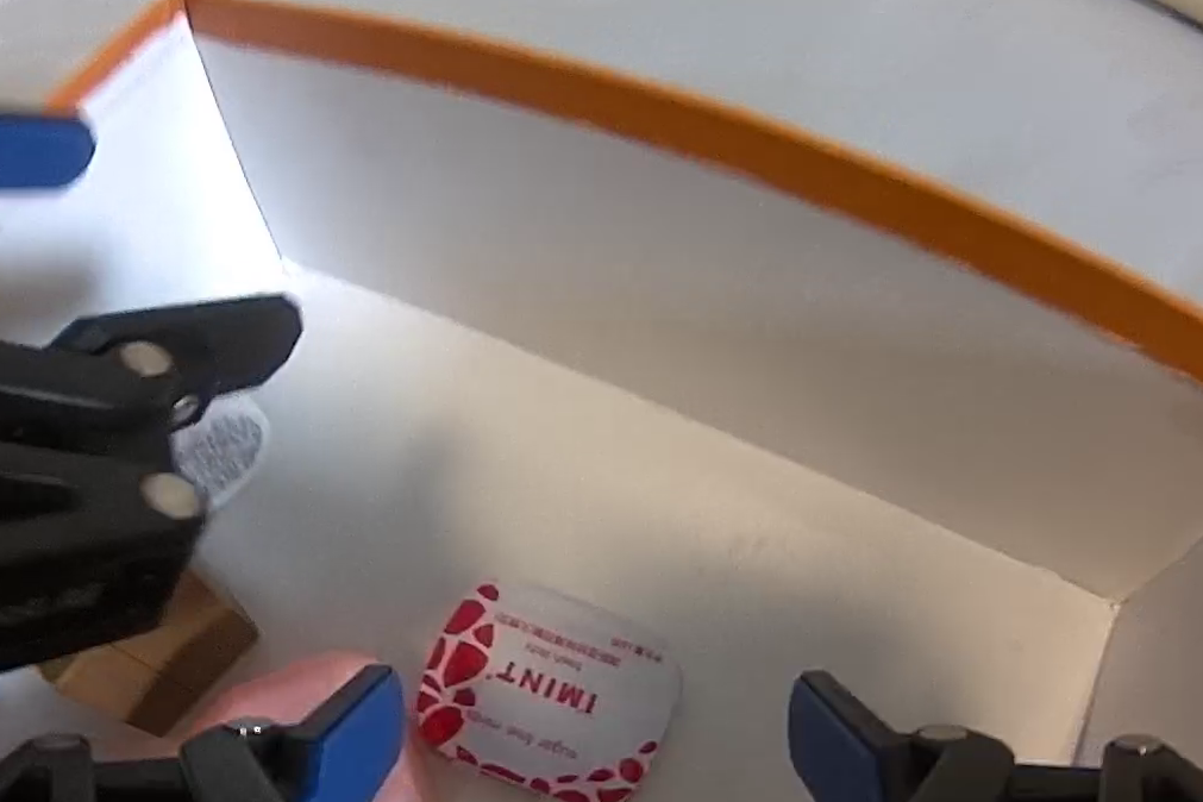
true width of the mint tin at 553,697 (m) = 0.061
the orange-rimmed box at 850,162 z-depth (m) = 0.170
distance from the orange-rimmed box at 850,162 to the mint tin at 553,697 (m) = 0.139
farther from camera (the small jar at 226,448 vs the mint tin at 553,697) = small jar
